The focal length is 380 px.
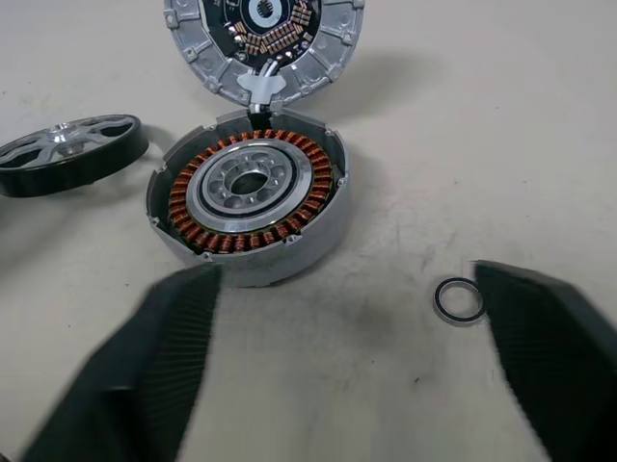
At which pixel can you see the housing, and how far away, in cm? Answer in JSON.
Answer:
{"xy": [249, 203], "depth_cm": 16.9}

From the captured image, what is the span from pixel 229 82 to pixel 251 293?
0.107 meters

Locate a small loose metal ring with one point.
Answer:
[457,300]

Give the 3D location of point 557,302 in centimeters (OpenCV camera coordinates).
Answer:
(4.7, 1.3, 7.0)

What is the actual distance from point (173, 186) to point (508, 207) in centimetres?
15.8

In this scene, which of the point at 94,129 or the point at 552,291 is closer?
the point at 552,291

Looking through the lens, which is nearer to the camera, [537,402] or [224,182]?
[537,402]

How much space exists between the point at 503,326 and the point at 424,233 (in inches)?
3.43

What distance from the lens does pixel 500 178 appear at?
18.0 cm

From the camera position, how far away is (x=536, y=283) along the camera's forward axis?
0.076m

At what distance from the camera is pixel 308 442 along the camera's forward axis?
12.9 cm

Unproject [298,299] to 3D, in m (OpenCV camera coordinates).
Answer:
(-0.003, 0.029, 0.162)

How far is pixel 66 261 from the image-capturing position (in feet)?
0.642

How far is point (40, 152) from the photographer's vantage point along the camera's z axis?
0.654 feet

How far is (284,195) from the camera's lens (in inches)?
6.56

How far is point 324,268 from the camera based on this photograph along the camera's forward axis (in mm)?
169

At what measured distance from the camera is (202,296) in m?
0.089

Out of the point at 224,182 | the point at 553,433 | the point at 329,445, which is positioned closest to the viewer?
the point at 553,433

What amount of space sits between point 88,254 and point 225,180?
85 millimetres
